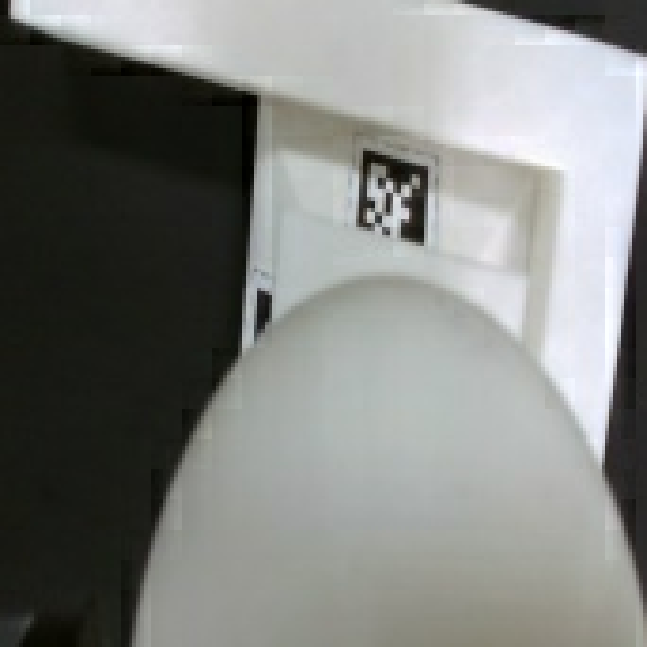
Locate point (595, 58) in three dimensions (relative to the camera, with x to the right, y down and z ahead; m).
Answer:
(0.073, -0.040, 0.160)

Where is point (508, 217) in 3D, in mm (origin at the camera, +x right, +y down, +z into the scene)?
(57, -18, 181)

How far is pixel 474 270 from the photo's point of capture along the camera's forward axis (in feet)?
0.447

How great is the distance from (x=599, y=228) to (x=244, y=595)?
0.134 m

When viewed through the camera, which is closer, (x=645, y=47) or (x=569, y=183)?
(x=569, y=183)

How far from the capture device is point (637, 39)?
187 mm

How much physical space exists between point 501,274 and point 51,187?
146mm

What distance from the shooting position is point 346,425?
6.4cm

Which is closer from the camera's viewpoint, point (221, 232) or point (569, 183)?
point (569, 183)

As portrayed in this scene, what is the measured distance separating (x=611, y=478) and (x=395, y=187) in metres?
0.093

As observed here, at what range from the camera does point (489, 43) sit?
16.1 centimetres

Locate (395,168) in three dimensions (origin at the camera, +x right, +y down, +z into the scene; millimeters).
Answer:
(22, -26, 180)

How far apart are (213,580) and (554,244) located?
0.427 ft

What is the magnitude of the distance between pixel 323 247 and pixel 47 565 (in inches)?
5.30

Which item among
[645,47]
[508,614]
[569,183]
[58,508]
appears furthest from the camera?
[58,508]

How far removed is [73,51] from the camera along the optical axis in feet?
0.643

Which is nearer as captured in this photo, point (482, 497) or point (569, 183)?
point (482, 497)

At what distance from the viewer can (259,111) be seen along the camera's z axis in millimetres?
187

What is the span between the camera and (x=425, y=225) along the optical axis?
17.9 centimetres

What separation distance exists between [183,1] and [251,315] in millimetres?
56

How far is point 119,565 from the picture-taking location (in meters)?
0.209

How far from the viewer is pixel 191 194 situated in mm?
198

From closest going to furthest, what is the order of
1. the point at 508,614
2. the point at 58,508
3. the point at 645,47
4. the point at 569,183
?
1. the point at 508,614
2. the point at 569,183
3. the point at 645,47
4. the point at 58,508
